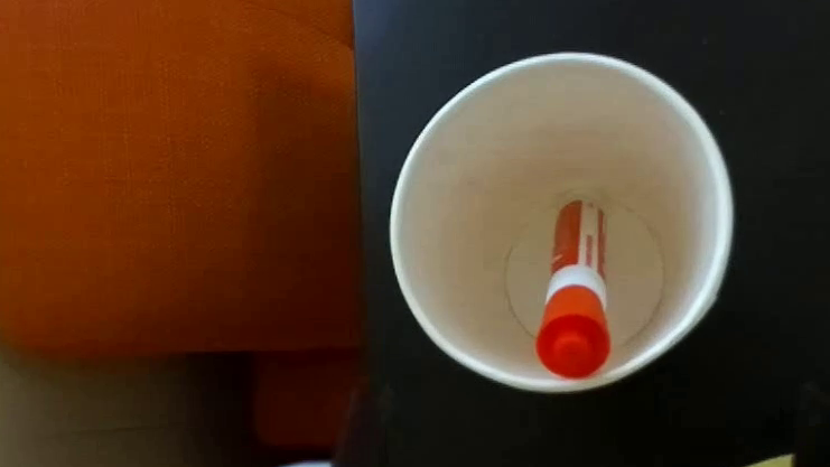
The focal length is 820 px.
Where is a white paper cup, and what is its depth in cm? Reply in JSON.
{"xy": [570, 128], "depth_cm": 24.6}
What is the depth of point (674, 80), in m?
0.32
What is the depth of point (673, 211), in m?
0.26
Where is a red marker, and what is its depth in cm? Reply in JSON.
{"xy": [570, 346], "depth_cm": 20.0}
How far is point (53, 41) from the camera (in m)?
0.44
